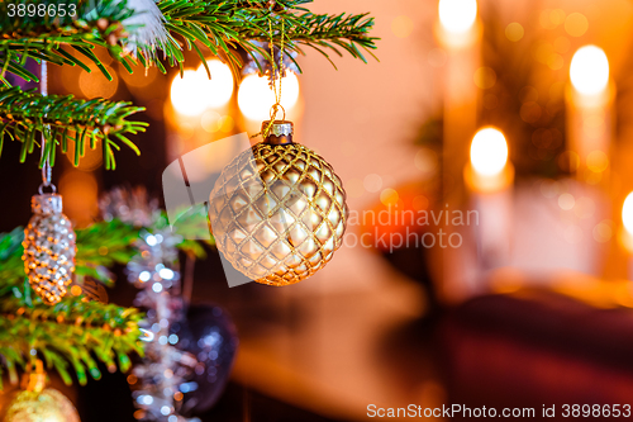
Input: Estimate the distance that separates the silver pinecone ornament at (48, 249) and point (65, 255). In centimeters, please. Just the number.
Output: 0.8
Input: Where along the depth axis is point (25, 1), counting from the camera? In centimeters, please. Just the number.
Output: 26.2
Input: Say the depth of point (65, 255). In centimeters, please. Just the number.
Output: 32.3
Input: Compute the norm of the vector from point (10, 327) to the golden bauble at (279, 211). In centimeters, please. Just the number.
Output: 15.1
